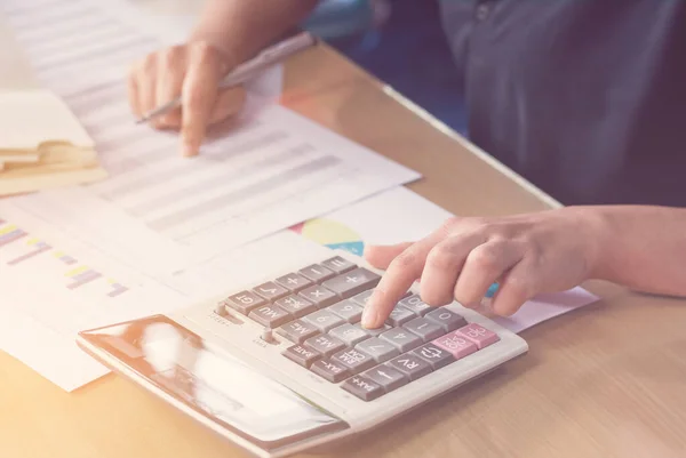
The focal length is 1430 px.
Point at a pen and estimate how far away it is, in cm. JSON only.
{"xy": [248, 69], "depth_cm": 101.7}
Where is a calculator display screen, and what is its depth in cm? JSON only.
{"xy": [213, 382], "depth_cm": 66.2}
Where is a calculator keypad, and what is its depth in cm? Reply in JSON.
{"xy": [342, 334], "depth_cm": 69.4}
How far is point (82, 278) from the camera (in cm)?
76.7
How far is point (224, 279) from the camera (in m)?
0.770
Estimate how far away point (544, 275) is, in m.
0.742
